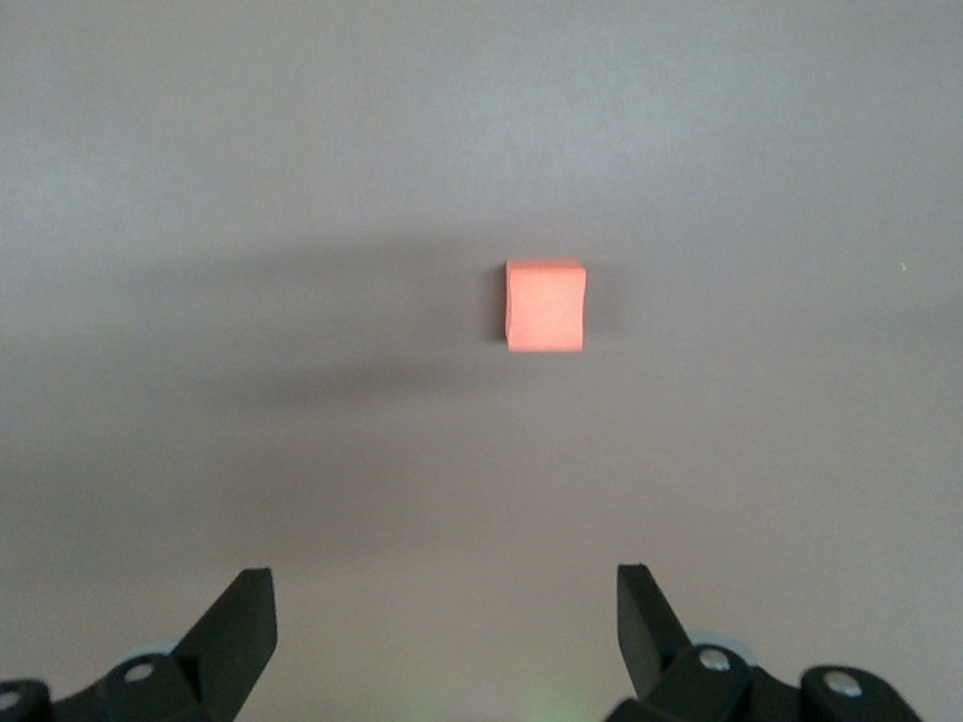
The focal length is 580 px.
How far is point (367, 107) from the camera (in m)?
0.46
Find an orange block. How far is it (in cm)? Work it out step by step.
Position in the image: (546, 289)
Edges: (507, 305), (583, 305)
Size in pixels = 583 - 507 = 76 px
Real size ≈ 6.0 cm
Distance = focal length * real size / size in pixels = 580 * 6.0 / 76 = 45.8 cm
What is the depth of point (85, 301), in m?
0.51
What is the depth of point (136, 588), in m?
0.60
